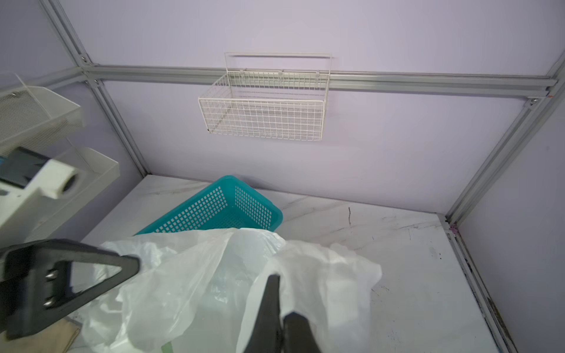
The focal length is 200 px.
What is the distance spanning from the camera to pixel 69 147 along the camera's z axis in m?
0.595

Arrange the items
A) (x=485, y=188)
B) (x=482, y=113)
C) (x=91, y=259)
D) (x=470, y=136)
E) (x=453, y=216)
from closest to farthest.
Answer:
1. (x=91, y=259)
2. (x=482, y=113)
3. (x=470, y=136)
4. (x=485, y=188)
5. (x=453, y=216)

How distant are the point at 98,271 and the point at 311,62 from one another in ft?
1.657

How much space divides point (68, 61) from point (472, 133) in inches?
44.66

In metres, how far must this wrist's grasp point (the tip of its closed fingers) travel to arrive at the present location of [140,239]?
0.201

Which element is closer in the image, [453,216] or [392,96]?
[392,96]

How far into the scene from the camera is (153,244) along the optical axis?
217 millimetres

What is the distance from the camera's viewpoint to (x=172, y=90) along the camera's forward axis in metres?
0.613

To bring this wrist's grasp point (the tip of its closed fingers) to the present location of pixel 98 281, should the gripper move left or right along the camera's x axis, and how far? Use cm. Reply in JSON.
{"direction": "left", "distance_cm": 18.2}

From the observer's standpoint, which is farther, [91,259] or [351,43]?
[351,43]

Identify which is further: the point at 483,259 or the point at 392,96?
the point at 483,259

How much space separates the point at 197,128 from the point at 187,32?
26.5 cm

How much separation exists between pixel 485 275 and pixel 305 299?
2.348 ft

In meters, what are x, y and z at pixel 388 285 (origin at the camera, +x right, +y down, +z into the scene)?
(0.275, 0.270, 0.496)

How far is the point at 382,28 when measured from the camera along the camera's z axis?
408 mm

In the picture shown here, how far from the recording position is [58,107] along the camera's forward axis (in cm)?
49.9

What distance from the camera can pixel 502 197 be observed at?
494 millimetres

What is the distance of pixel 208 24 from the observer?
0.475m

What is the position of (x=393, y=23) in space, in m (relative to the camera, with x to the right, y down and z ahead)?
(0.231, -0.278, 0.400)

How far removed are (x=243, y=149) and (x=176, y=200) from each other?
0.311 m

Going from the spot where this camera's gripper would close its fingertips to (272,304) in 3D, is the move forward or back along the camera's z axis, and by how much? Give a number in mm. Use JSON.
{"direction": "back", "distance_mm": 22}

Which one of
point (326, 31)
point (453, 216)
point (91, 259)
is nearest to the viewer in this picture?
point (91, 259)

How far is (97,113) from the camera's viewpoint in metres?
0.676

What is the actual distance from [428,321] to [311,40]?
0.642 m

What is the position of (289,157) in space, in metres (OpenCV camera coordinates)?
(0.035, -0.041, 0.665)

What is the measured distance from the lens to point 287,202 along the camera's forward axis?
0.704 m

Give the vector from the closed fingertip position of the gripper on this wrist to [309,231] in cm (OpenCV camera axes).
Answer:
(9.6, 12.7, 51.9)
